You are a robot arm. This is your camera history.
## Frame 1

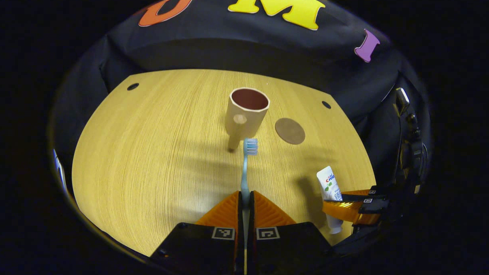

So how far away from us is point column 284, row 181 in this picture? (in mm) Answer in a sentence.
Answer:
It's 263 mm away.
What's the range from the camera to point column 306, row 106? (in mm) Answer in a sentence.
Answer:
I'd estimate 461 mm.
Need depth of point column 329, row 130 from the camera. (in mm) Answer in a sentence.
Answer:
It's about 411 mm away.
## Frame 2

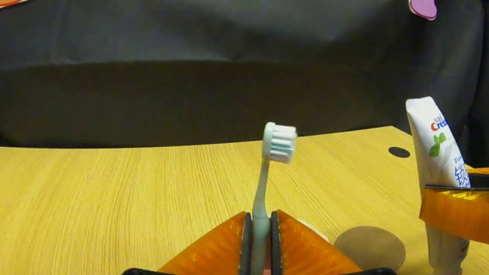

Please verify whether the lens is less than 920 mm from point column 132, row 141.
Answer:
Yes
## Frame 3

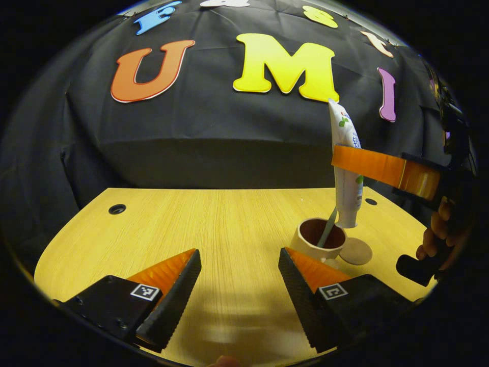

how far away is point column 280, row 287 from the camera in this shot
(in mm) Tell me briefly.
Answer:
Roughly 201 mm from the viewpoint.
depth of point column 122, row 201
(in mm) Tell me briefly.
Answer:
Depth: 399 mm.
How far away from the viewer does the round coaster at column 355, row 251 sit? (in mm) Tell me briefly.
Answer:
Around 265 mm.
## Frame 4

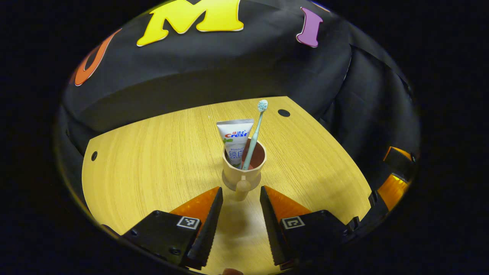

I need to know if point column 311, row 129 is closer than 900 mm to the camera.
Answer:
Yes
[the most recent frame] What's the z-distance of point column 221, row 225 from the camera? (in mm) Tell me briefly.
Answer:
About 203 mm.
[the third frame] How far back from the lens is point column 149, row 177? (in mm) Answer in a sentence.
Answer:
I'd say 487 mm.
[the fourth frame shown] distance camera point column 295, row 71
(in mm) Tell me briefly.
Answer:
Close to 379 mm.
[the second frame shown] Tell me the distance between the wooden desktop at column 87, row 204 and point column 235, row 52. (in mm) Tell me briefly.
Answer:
About 371 mm apart.
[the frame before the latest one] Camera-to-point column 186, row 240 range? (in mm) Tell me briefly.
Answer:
Maybe 291 mm.
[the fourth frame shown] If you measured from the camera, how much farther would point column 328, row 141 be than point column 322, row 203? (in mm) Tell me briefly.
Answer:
174 mm, approximately.
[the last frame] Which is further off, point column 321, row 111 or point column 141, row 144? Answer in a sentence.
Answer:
The more distant is point column 321, row 111.
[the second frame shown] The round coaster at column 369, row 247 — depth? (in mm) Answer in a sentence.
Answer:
The depth is 236 mm.
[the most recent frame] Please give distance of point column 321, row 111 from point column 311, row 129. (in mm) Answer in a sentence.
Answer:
I get 403 mm.
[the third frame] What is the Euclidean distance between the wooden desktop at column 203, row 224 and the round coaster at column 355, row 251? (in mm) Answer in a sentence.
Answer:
I'd say 353 mm.
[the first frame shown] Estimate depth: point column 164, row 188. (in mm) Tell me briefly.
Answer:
Somewhere near 202 mm.
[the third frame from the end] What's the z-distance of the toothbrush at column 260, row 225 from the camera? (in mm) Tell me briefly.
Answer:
Looks like 131 mm.
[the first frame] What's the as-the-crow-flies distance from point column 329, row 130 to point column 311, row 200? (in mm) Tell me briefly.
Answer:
Just about 311 mm.
